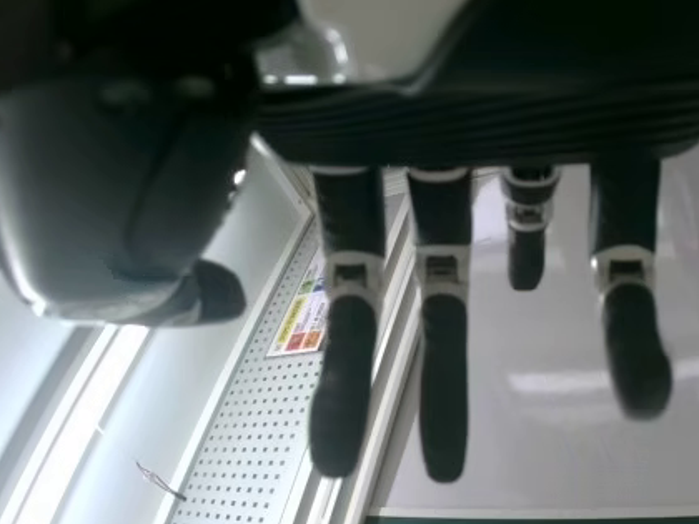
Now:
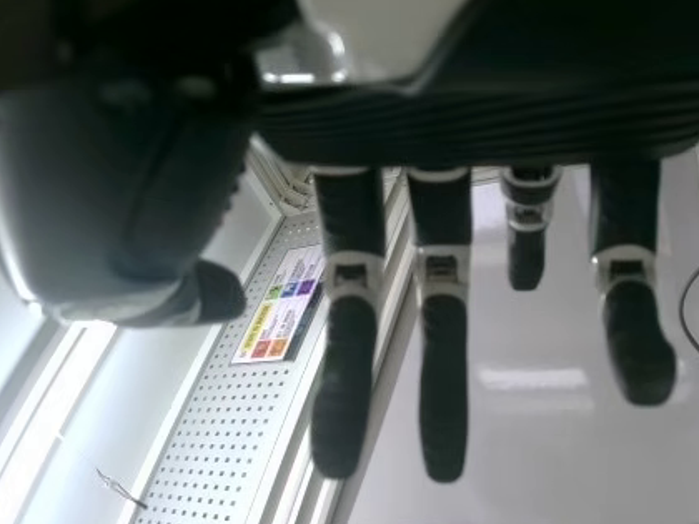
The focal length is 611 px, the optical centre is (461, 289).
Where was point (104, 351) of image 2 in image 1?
[138, 351]
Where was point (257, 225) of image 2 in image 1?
[287, 222]
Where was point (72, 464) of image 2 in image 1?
[111, 458]
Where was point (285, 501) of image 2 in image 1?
[324, 486]
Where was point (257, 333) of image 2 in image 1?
[290, 327]
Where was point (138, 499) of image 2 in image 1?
[178, 492]
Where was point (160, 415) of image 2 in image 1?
[197, 409]
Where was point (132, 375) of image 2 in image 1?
[168, 369]
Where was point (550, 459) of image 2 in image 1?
[585, 434]
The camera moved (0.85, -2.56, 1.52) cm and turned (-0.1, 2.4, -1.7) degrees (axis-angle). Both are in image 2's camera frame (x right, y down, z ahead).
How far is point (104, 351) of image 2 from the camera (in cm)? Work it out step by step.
In image 1: (138, 351)
Lens distortion: too large to triangulate
Depth by eye ≈ 92.3 cm
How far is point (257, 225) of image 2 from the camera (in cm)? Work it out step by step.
In image 1: (287, 222)
Lens distortion: too large to triangulate
Depth by eye ≈ 142.6 cm
